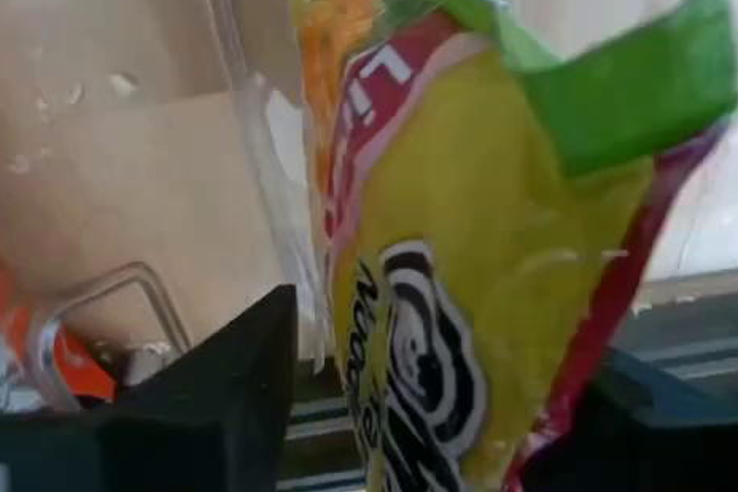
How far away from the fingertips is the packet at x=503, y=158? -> 61 millimeters
